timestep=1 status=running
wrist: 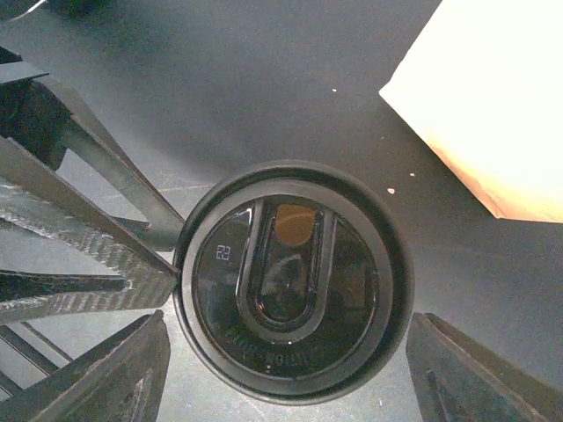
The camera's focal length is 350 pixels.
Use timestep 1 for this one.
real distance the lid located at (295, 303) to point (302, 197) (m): 0.039
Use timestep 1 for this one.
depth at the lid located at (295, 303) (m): 0.126
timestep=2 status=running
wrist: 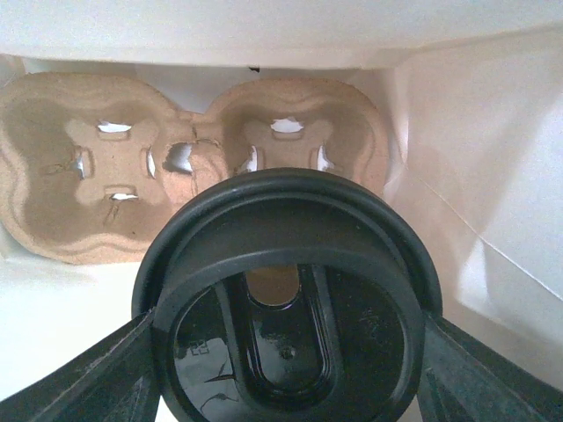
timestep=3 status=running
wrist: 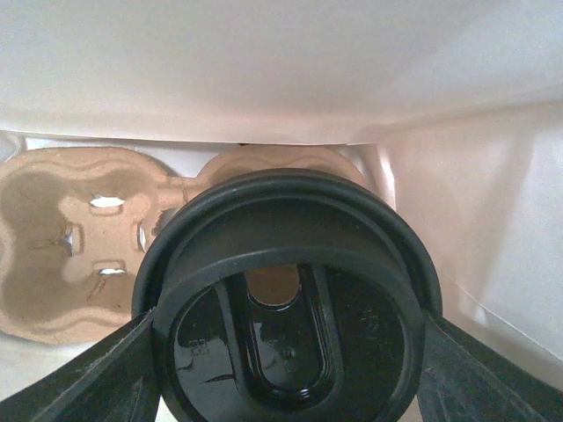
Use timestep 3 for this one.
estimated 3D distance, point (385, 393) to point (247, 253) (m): 0.050
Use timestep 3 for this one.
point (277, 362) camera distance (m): 0.087
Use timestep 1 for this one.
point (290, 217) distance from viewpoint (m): 0.128
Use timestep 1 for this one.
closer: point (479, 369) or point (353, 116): point (479, 369)
